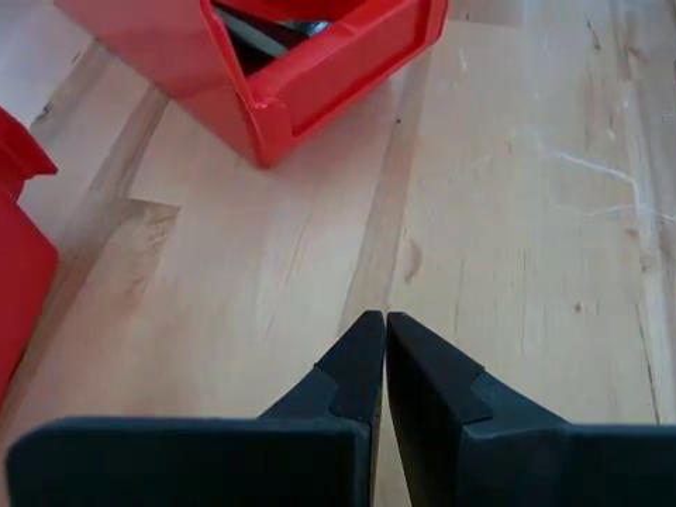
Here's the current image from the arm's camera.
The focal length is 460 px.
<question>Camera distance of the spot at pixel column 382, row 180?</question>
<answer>0.186 metres</answer>
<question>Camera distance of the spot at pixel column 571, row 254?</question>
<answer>0.167 metres</answer>
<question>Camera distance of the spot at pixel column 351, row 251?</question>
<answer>0.171 metres</answer>
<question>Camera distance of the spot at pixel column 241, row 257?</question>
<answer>0.171 metres</answer>
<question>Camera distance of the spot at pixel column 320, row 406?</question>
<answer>0.063 metres</answer>
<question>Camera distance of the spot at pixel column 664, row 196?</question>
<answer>0.178 metres</answer>
